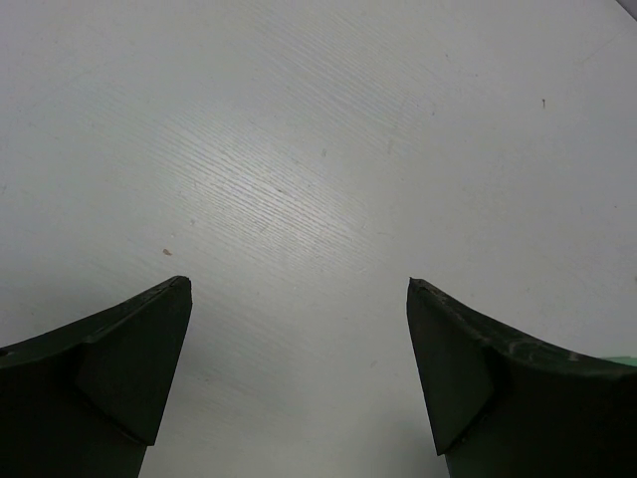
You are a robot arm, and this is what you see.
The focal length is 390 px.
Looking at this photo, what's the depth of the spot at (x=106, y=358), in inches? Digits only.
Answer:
4
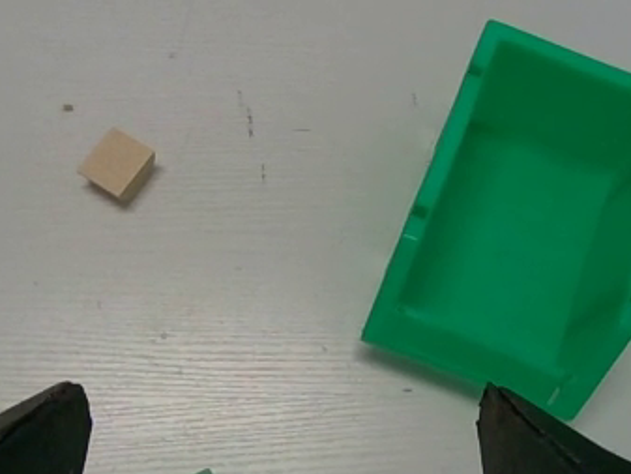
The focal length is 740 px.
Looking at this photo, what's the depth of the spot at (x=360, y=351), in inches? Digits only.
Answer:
16
